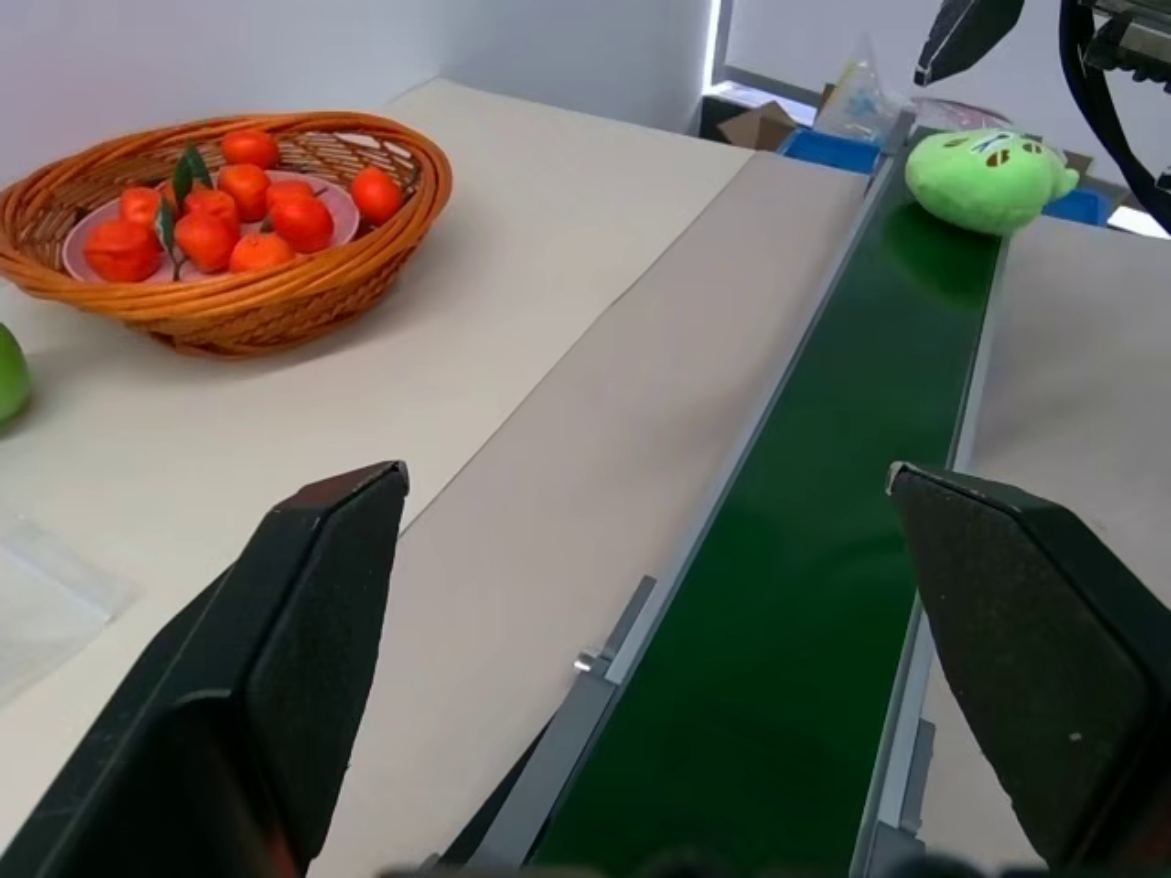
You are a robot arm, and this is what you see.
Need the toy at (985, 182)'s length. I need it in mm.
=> about 92 millimetres
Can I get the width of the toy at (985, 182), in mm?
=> about 65 millimetres
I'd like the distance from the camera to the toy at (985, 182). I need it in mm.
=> about 455 millimetres
